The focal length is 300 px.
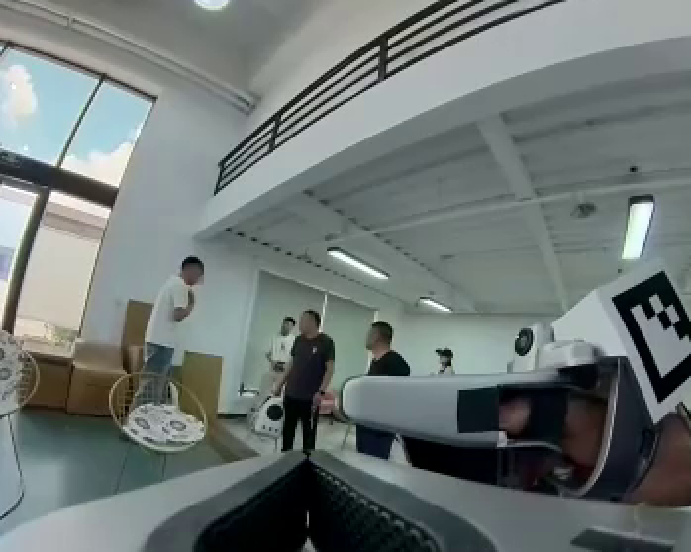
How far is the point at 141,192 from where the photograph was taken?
334.0 centimetres

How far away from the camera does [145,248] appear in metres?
3.333

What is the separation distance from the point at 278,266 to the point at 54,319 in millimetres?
3348

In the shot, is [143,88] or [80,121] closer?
[80,121]

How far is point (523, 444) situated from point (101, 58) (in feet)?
17.495

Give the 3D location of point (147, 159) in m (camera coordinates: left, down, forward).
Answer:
(2.591, -1.644, 3.408)

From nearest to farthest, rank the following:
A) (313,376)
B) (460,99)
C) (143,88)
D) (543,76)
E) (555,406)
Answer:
(555,406)
(543,76)
(460,99)
(313,376)
(143,88)

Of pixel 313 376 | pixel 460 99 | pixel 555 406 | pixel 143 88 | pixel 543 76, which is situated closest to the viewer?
pixel 555 406

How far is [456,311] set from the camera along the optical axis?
6.333 metres

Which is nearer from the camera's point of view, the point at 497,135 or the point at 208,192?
the point at 497,135

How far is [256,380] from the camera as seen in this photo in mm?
4434

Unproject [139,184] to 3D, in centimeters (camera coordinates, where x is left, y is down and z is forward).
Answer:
(263.8, -126.4, 332.5)

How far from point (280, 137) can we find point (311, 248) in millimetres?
1799

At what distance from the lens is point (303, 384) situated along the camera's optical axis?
2.853 m

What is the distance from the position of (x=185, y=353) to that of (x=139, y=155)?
9.078 feet

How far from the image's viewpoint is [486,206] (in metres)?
2.589

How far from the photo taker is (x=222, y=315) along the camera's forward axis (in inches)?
160.36

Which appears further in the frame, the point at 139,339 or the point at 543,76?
the point at 139,339

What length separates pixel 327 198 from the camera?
122.34 inches

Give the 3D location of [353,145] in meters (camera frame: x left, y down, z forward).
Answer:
(-0.063, -0.855, 1.909)

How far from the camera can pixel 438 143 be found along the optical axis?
2110mm

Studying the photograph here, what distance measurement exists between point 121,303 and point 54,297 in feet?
2.834

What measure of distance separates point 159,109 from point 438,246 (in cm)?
428.4
